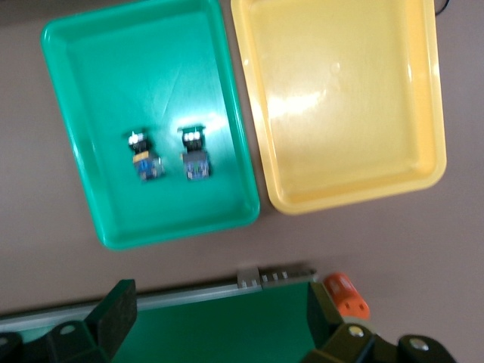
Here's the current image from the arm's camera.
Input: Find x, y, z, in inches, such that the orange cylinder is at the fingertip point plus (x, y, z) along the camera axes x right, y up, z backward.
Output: (6.3, -4.4, -9.6)
